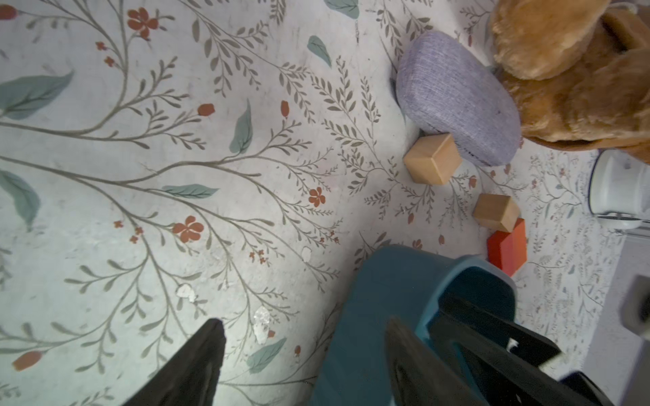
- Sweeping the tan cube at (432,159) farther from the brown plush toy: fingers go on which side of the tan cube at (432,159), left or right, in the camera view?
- right
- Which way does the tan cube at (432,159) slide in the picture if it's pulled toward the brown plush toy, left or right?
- right
